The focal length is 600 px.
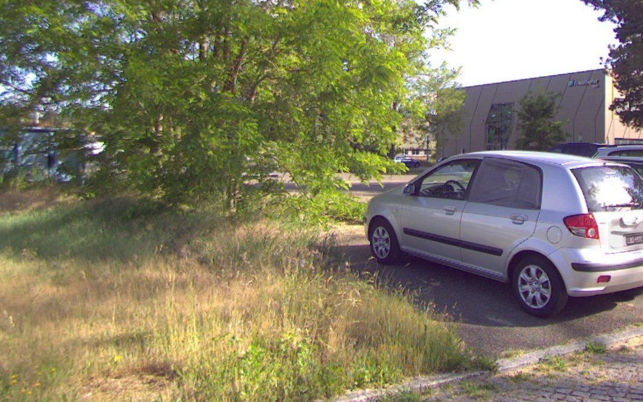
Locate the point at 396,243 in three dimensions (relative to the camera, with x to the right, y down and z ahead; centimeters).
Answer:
(94, 50, 737)

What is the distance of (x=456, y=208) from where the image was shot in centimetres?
633

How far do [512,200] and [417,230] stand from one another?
1.48 metres

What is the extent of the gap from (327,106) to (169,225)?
279 centimetres

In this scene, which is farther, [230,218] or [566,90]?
[566,90]

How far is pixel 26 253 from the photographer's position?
7702mm

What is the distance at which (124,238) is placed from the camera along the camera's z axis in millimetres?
8222

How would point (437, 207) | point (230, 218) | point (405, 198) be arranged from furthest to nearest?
point (230, 218) → point (405, 198) → point (437, 207)

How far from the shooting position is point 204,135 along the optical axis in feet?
24.6

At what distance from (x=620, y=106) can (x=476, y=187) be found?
46.7 m

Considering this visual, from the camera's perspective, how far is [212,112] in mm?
7872

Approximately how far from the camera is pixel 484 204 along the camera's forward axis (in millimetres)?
6089

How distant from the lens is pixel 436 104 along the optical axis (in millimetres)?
46958

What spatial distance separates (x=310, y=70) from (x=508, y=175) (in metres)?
3.21

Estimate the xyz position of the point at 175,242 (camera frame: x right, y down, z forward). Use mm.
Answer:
(-1938, 529, 8309)

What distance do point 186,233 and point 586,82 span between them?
60736 millimetres

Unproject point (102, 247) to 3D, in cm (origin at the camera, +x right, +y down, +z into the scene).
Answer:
(-274, 54, 790)

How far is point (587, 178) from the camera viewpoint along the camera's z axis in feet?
21.4

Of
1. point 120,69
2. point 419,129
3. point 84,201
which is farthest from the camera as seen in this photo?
point 419,129

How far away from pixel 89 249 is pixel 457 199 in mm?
4533

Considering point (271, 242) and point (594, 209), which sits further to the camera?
point (271, 242)

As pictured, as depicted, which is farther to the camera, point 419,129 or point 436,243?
point 419,129

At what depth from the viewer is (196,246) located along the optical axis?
8.16 meters
